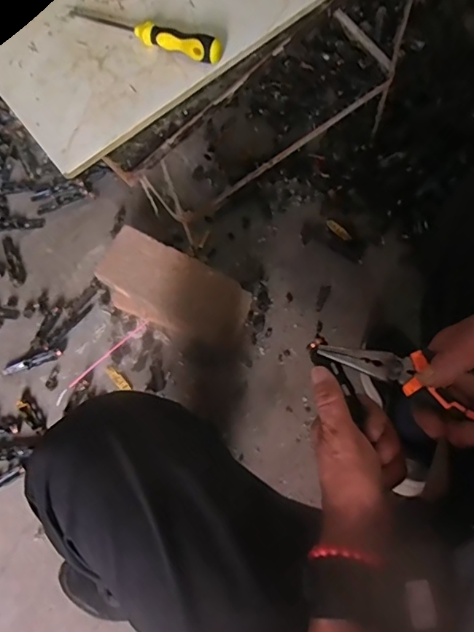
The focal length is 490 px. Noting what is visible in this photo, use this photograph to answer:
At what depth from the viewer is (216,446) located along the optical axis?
0.425m

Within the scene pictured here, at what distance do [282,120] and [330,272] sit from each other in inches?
12.09

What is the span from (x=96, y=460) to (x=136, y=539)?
0.061 m

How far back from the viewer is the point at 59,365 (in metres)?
0.819

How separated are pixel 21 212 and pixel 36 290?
0.502 feet

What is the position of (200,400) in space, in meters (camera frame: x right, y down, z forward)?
(-0.059, 0.136, 0.790)

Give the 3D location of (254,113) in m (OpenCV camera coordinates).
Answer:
(0.032, -0.377, 0.921)

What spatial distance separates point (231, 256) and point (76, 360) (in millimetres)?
314

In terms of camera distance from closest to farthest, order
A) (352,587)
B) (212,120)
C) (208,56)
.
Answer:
(352,587) < (208,56) < (212,120)

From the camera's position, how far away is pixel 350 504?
1.050 feet

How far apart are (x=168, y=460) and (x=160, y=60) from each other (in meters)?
0.349

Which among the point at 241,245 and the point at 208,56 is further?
the point at 241,245

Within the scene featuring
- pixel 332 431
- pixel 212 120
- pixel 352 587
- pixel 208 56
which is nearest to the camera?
pixel 352 587

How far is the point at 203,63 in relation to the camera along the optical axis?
0.443m

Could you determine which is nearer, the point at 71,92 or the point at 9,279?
the point at 71,92

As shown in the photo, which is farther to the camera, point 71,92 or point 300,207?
point 300,207

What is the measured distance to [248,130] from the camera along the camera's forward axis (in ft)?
3.005

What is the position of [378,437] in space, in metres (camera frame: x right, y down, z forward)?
(0.104, 0.089, 0.353)

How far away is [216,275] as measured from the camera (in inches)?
29.49

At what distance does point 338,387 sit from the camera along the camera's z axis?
0.363m

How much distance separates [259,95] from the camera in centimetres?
92.3

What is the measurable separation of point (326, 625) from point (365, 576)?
37 millimetres

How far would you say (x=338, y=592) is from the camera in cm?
29.5
